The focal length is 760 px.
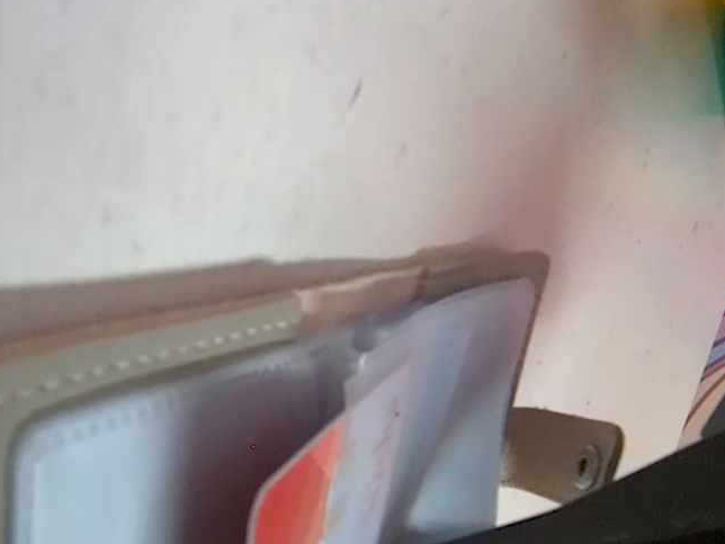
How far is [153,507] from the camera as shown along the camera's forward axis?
0.077 m

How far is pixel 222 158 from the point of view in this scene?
7.9 cm

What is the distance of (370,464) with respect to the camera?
121 millimetres

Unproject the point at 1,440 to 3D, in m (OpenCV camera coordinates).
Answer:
(-0.031, 0.013, 0.059)

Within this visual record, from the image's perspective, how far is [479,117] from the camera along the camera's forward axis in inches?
5.49

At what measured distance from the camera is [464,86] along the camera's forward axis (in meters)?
0.130

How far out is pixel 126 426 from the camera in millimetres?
71

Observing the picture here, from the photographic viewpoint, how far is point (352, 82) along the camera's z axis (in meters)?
0.098

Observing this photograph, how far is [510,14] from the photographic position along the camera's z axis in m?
0.140

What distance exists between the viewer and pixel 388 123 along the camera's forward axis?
4.27 inches
